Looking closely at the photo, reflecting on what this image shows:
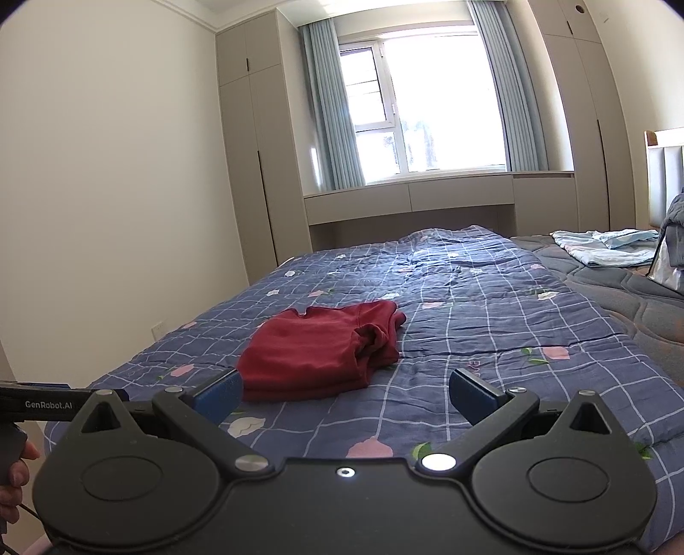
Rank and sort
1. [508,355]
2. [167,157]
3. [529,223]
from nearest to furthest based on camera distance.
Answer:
[508,355] < [167,157] < [529,223]

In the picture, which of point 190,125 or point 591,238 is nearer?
point 591,238

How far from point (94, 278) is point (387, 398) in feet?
4.535

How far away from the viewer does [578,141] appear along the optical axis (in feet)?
4.910

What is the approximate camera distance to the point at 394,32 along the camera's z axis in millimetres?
2021

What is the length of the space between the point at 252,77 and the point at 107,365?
6.800 ft

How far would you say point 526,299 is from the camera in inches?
22.01

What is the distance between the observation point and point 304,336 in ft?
1.613

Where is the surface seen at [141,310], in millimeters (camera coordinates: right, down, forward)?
(-1013, 82, 1343)

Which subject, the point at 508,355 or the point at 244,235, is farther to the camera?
the point at 244,235

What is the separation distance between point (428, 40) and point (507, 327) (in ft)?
9.034

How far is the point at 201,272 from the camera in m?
1.823

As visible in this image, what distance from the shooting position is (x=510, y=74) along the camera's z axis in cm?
180.7

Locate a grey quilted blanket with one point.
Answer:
(632, 299)

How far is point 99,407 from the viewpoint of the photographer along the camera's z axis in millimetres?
67

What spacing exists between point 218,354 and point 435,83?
2.624 m

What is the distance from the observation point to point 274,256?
7.301ft

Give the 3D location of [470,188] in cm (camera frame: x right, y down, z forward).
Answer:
(77.2, -65.3, 180.6)
